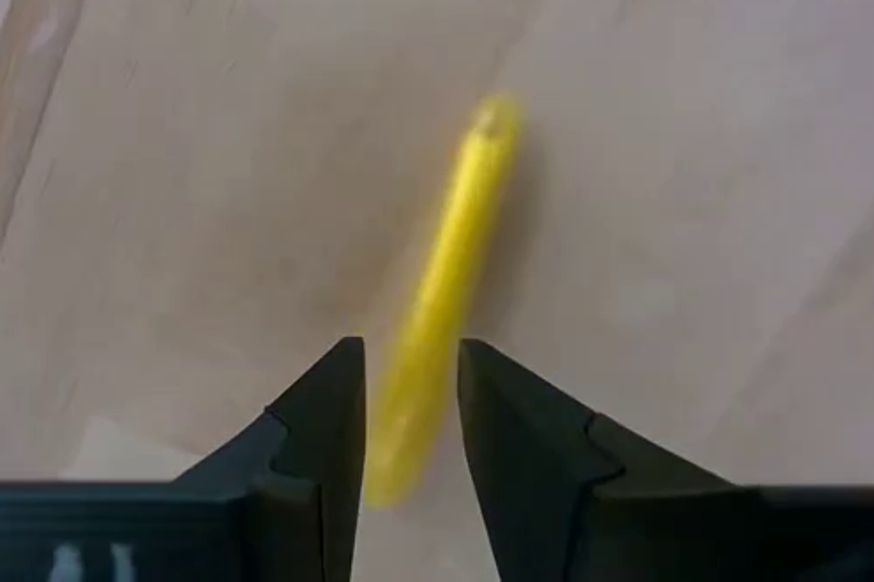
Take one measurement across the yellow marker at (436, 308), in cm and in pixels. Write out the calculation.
True size ≈ 10.0 cm
Opposite edges: (380, 505), (498, 93)
Apparent size = √((498 - 380)² + (505 - 93)²) = 429 px
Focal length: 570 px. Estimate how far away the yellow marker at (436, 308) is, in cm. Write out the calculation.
Distance = focal length · true size / apparent size = 570 · 10.0 / 429 = 13.3 cm
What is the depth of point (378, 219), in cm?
12.4
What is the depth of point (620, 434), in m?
0.07
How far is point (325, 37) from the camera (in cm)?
11.4
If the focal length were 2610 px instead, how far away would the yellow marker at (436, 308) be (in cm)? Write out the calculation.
Distance = focal length · true size / apparent size = 2610 · 10.0 / 429 = 60.8 cm
